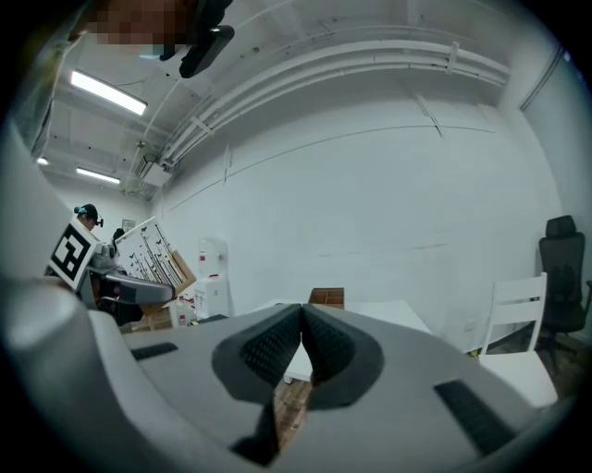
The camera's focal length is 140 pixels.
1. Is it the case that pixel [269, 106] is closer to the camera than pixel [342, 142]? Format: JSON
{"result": false}
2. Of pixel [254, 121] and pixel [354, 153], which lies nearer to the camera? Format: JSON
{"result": "pixel [354, 153]"}
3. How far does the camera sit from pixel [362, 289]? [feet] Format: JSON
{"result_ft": 3.1}
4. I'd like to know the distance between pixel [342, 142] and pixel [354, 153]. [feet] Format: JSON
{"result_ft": 0.6}
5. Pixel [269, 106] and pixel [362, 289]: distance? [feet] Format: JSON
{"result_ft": 8.1}
